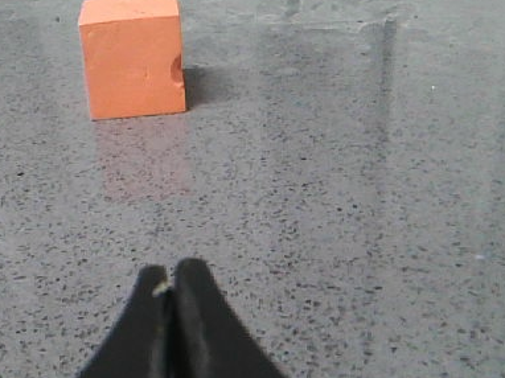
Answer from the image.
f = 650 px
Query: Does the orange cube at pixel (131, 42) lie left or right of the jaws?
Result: Left
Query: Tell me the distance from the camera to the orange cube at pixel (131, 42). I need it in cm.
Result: 38.1 cm
